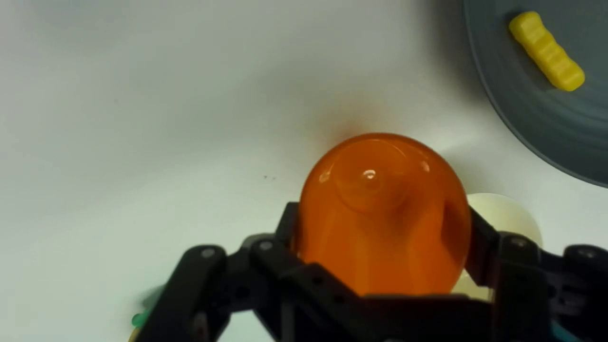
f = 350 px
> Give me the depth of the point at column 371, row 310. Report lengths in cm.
That's 8.0 cm.
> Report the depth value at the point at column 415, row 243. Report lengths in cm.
About 15.5 cm.
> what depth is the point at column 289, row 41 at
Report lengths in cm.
I'd say 20.8 cm.
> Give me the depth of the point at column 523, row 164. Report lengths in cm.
Depth: 23.3 cm.
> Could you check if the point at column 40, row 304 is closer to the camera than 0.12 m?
No
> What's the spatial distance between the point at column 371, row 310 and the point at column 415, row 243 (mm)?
~82 mm
